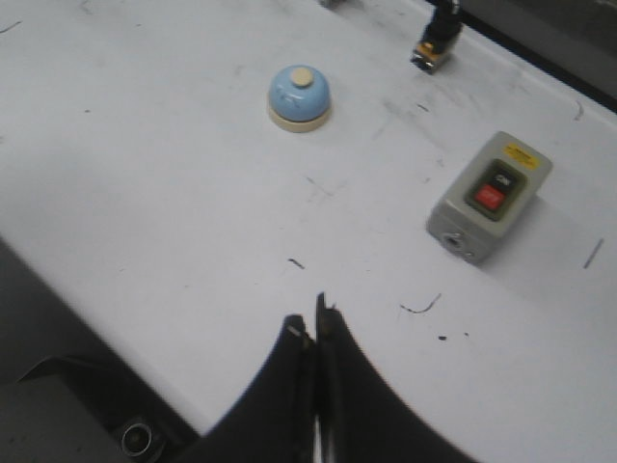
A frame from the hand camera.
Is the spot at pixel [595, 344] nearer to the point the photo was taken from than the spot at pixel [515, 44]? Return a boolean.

True

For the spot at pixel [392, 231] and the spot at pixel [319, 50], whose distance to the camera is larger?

The spot at pixel [319, 50].

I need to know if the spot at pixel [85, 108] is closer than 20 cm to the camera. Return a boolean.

False

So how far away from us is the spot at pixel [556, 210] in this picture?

43.5 cm.

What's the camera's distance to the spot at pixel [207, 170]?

42.5 cm.

